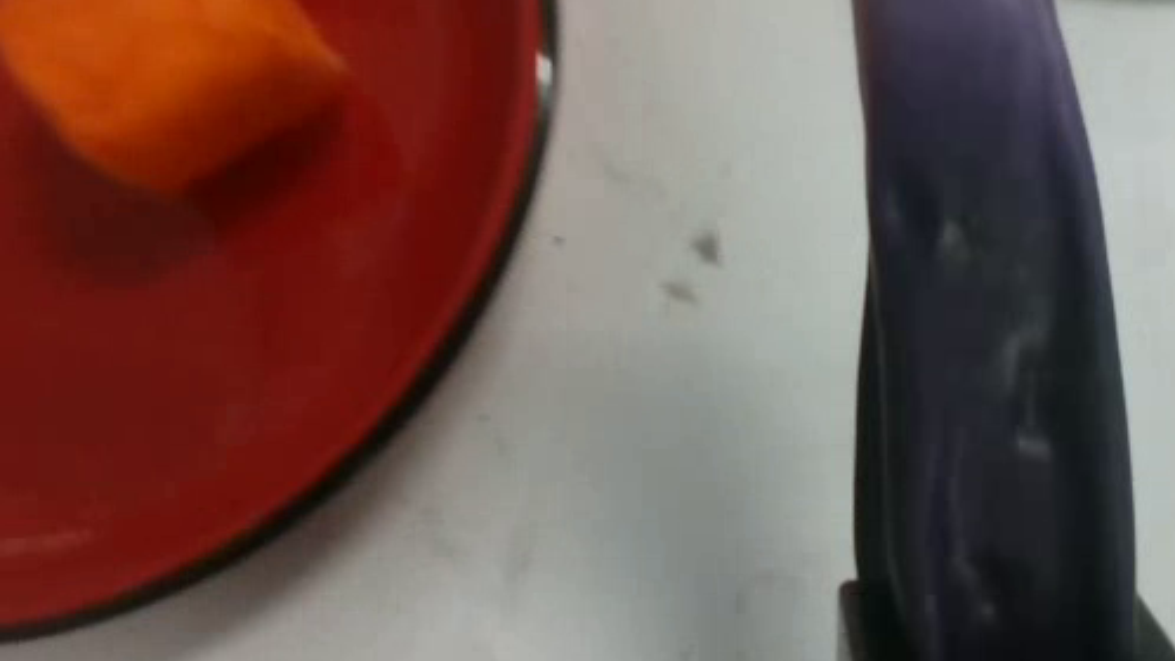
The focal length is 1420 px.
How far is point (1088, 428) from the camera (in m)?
0.148
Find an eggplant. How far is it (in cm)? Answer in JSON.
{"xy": [989, 433], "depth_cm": 14.7}
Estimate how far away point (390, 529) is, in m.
0.310
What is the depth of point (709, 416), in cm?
31.0
